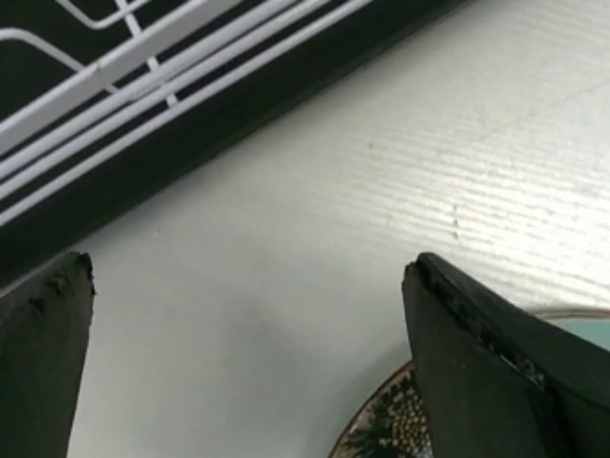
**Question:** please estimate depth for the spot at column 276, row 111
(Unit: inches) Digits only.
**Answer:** 10.2

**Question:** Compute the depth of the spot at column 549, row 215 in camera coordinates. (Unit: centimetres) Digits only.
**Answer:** 27.5

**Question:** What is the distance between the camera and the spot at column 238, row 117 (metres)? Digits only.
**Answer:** 0.260

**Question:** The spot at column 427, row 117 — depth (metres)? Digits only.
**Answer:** 0.284

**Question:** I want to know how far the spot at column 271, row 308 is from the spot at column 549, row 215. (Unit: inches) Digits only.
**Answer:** 4.4

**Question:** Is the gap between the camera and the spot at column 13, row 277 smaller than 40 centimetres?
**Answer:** Yes.

